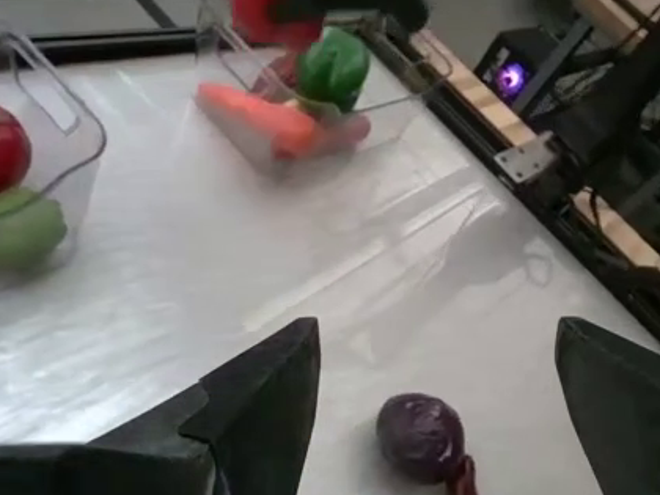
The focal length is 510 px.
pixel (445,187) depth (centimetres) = 62.3
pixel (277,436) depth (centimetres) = 8.0
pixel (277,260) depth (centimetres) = 46.1
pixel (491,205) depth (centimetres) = 64.0
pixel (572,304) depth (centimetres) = 58.2
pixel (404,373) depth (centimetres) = 43.6
